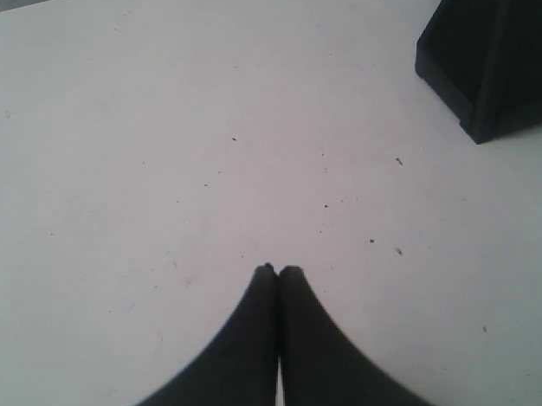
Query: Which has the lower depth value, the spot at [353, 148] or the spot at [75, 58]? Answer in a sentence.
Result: Of the two, the spot at [353, 148] and the spot at [75, 58], the one nearest the camera is the spot at [353, 148].
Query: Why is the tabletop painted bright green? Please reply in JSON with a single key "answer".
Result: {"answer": "The tabletop isn't bright green; it is a pale, whitish surface with small dark specks."}
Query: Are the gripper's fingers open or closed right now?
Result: The gripper looks closed, with its two dark fingers right next to each other.
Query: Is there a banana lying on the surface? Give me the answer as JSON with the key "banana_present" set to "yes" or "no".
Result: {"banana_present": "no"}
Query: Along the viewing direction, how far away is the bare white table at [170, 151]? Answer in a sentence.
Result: From where the picture was taken, the bare white table at [170, 151] is about 0.369m away.
